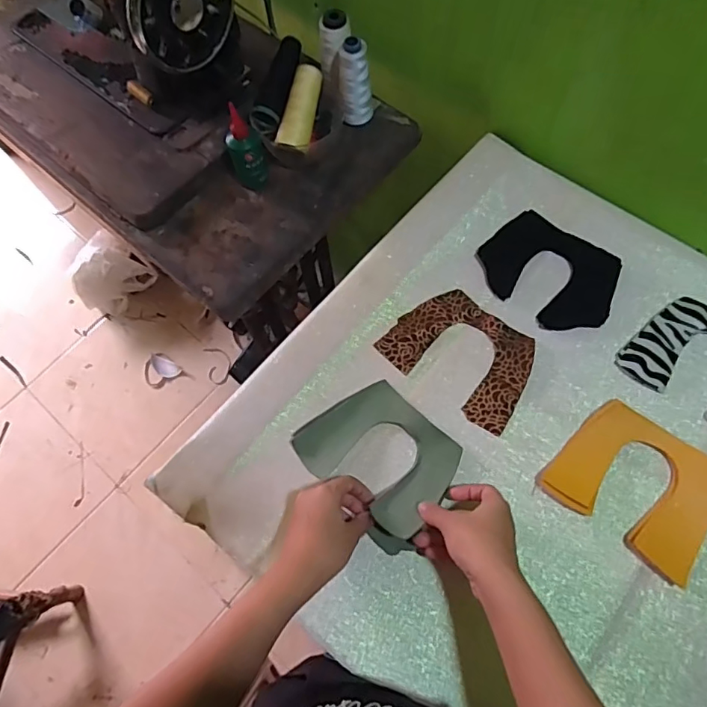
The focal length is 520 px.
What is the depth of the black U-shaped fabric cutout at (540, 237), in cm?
62.0
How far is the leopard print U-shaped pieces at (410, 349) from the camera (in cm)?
59.0
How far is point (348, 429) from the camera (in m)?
0.520
